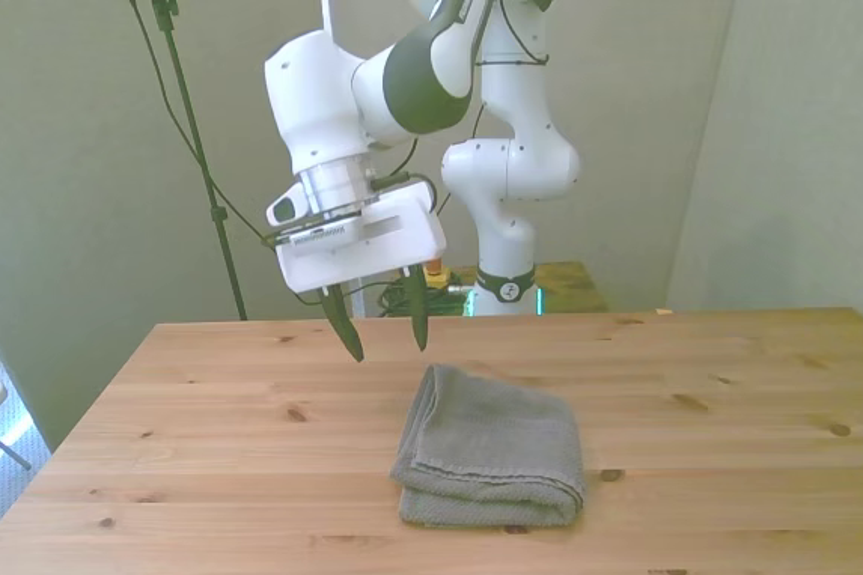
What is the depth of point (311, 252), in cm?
69.0
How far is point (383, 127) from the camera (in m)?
0.65
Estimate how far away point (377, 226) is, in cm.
64.8
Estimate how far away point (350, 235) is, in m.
0.66
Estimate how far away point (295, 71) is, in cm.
59.6
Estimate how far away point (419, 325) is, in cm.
68.2
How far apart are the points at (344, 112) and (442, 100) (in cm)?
10.2
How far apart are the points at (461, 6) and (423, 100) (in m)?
0.13
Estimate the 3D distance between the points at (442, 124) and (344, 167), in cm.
11.2
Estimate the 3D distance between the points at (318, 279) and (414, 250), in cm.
12.8
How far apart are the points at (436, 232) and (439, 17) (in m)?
0.22
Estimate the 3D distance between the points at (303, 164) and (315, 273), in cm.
12.5
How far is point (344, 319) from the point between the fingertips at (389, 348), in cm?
6.4
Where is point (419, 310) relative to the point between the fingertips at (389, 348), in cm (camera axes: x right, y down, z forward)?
3.6, -4.2, -3.5
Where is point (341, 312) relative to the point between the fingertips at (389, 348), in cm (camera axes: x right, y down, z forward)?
-5.7, -4.3, -0.7
